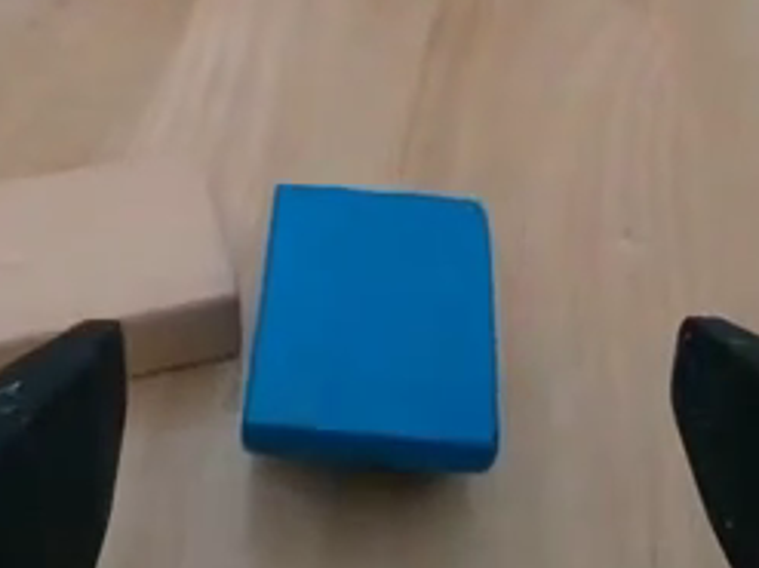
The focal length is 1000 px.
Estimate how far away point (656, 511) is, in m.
0.127
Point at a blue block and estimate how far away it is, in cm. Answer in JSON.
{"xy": [370, 391], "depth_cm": 11.4}
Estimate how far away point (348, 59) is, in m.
0.189
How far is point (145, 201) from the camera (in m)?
0.142
